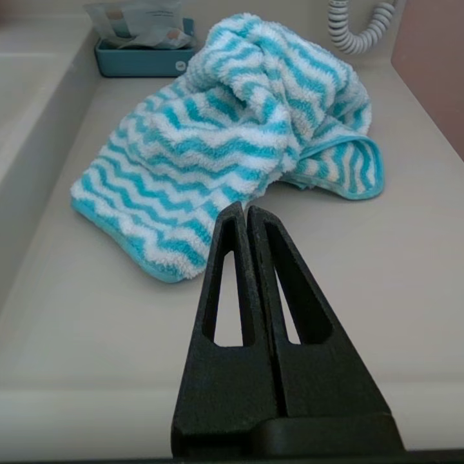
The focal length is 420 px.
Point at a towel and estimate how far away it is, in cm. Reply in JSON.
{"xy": [256, 121], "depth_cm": 27.6}
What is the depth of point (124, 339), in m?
0.25
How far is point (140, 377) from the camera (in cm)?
23.5
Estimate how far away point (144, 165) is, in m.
0.33
